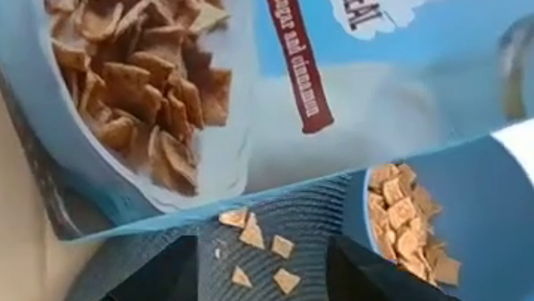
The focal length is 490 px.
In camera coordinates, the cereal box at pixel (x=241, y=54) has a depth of 20.0 cm.
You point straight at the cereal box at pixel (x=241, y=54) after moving 0.6 cm left and 3.4 cm up.
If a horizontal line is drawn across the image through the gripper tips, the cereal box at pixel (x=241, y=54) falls above it.
